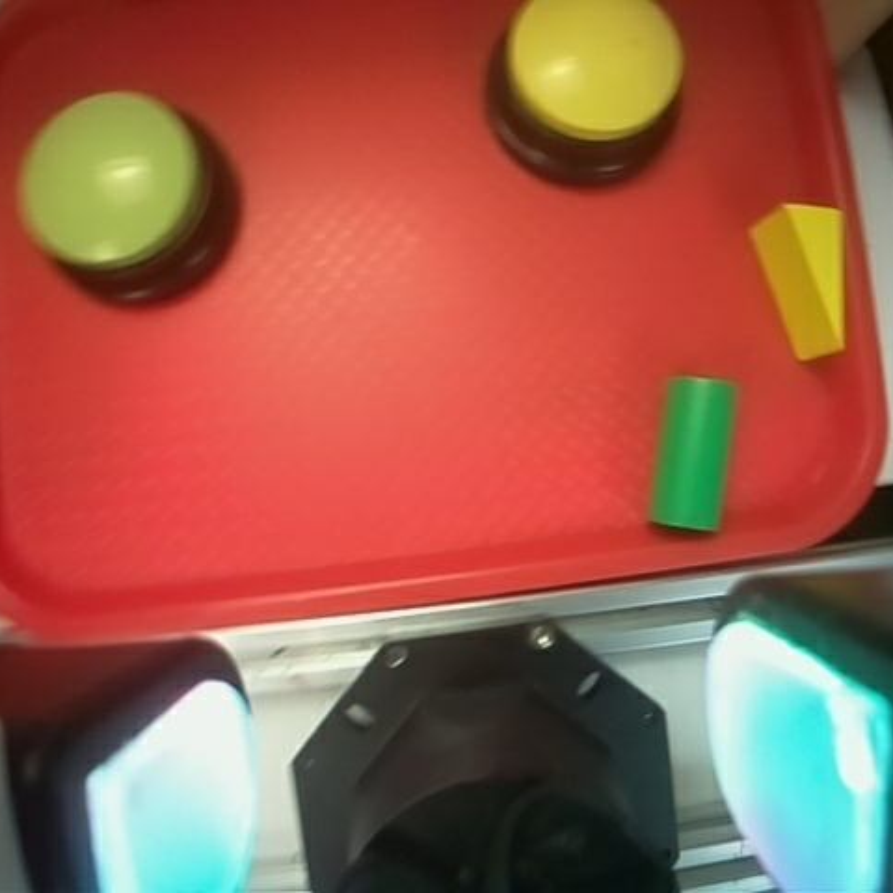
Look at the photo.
After an up-down flip of the picture, where would the green button at pixel x=116, y=186 sit relative to the yellow wedge block at pixel x=802, y=278: right or left?
left
Moving the center of a region of interest from the green button at pixel x=116, y=186 over to the yellow button at pixel x=592, y=79, is the horizontal move to the left or right?
right
